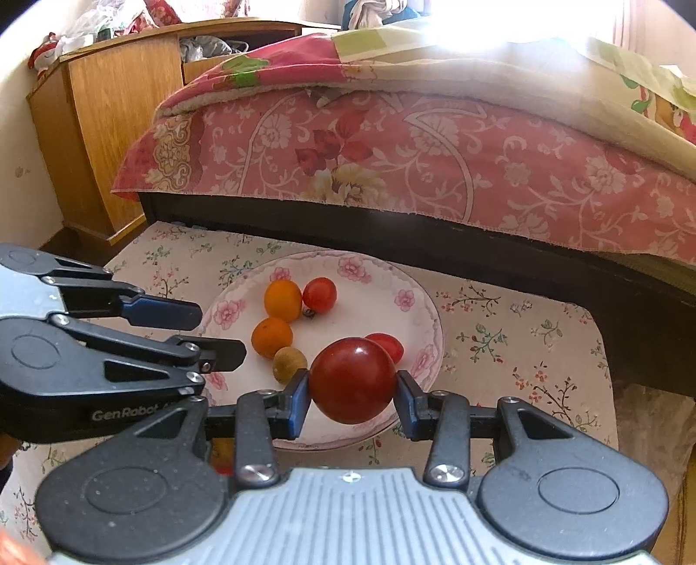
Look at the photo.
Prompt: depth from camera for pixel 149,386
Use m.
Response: 0.089

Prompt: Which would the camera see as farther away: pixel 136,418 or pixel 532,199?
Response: pixel 532,199

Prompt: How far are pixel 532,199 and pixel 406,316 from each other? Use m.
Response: 0.152

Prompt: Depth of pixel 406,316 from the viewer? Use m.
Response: 0.254

